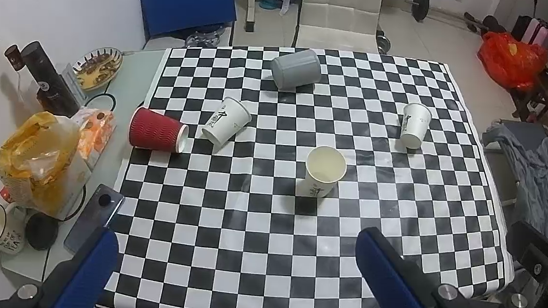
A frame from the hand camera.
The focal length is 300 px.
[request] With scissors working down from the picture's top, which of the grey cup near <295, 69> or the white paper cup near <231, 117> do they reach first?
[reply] the grey cup
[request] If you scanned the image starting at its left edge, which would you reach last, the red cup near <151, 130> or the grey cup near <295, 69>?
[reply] the grey cup
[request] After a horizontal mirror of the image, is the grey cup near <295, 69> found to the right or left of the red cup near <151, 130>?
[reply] left
